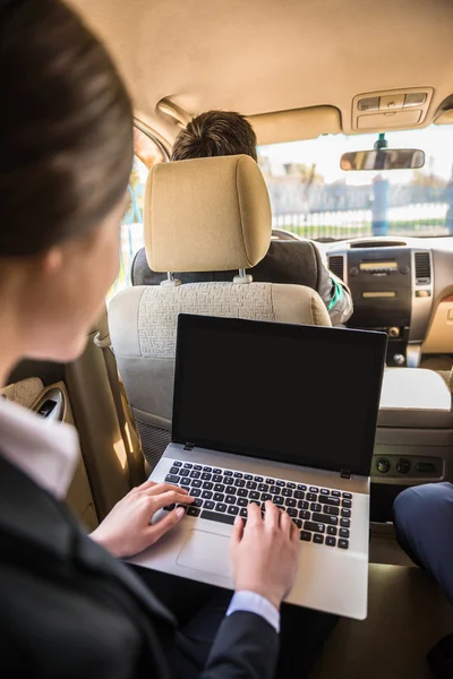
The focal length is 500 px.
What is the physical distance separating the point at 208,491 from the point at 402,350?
2510 millimetres

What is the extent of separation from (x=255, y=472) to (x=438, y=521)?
44 centimetres

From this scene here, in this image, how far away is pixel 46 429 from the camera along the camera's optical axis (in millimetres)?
526

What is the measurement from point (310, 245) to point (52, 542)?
1155 mm

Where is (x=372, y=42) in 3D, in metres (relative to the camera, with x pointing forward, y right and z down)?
(1.79, 0.53, -1.08)

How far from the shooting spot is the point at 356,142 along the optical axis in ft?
9.41

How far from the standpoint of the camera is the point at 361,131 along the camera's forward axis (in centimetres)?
267

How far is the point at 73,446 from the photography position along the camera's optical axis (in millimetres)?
560

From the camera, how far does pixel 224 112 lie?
1.56m

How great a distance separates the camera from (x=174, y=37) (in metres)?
1.67

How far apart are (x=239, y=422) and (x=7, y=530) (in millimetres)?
814

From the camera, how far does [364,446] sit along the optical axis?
3.56 ft

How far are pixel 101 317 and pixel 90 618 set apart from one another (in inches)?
54.3

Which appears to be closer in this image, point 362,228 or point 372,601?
point 372,601

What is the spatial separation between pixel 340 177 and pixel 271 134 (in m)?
0.64

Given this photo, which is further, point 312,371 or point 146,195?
point 146,195

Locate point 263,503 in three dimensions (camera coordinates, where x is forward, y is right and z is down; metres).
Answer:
(1.05, 0.08, 0.35)

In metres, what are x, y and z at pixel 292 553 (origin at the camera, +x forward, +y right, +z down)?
(0.88, 0.12, 0.38)

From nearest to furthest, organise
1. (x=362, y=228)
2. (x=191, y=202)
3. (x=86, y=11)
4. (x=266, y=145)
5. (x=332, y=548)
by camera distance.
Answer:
(x=332, y=548) → (x=191, y=202) → (x=86, y=11) → (x=266, y=145) → (x=362, y=228)

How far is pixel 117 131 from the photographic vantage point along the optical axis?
1.62ft

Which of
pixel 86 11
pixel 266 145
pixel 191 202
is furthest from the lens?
pixel 266 145

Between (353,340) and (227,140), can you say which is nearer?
(353,340)

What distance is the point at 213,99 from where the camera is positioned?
89.3 inches
